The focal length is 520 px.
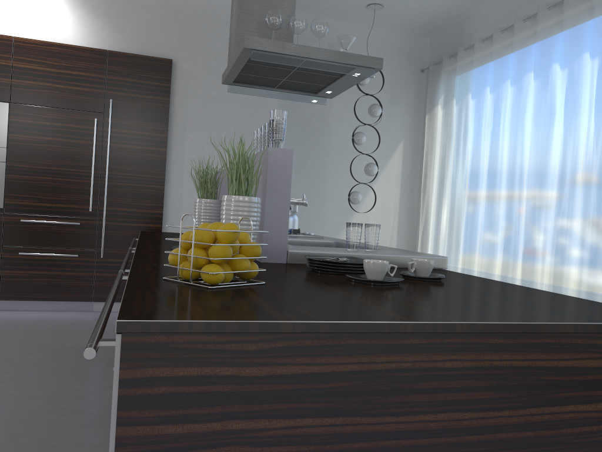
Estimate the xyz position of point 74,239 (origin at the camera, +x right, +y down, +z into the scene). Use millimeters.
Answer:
(-2137, 130, 4917)

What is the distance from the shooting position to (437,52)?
6711 millimetres

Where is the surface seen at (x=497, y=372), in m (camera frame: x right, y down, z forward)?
(0.40, 0.29, 1.05)

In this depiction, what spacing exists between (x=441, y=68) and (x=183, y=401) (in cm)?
636

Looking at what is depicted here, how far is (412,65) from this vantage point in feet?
22.5

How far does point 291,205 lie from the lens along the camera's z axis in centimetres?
646

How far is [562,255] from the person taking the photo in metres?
4.42

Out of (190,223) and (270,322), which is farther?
(190,223)

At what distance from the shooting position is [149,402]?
33.9 inches

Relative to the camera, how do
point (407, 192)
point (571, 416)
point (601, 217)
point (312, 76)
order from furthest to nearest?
point (407, 192)
point (601, 217)
point (312, 76)
point (571, 416)

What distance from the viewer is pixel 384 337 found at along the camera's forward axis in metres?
0.98

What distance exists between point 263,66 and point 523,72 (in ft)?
9.34

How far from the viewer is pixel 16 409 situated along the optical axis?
2576mm

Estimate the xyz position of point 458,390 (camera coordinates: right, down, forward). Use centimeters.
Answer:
(31, 32, 103)

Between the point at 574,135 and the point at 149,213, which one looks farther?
the point at 149,213

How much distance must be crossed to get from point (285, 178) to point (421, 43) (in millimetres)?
5584

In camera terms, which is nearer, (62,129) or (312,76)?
(312,76)

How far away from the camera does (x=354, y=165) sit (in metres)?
6.68

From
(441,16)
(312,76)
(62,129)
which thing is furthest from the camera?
(441,16)

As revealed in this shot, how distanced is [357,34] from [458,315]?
613 cm

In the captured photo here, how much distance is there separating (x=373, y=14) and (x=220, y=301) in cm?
587

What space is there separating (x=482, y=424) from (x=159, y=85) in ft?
15.6

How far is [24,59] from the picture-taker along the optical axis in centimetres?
474
